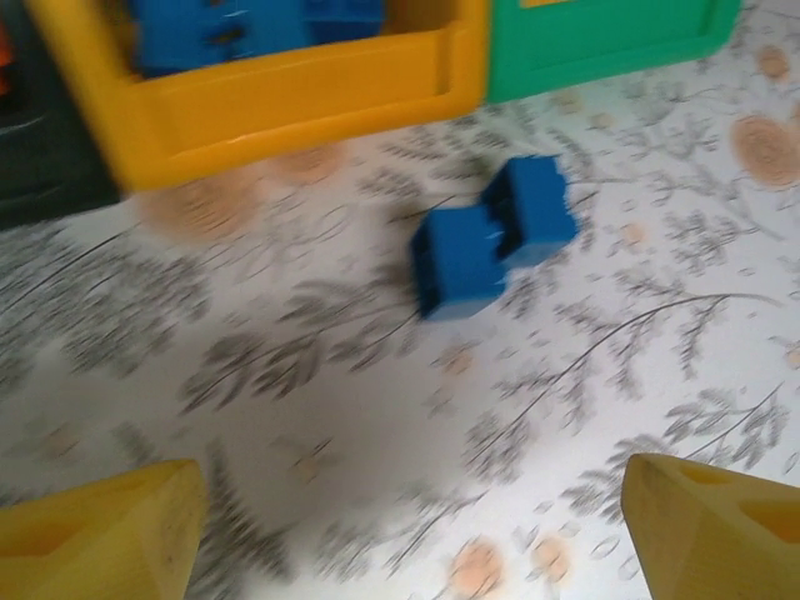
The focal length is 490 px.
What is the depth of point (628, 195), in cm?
21.2
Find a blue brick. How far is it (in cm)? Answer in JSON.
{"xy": [459, 275], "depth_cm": 15.2}
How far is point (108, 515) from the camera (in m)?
0.070
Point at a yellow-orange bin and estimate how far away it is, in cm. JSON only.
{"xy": [179, 128], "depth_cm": 13.6}
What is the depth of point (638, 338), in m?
0.195
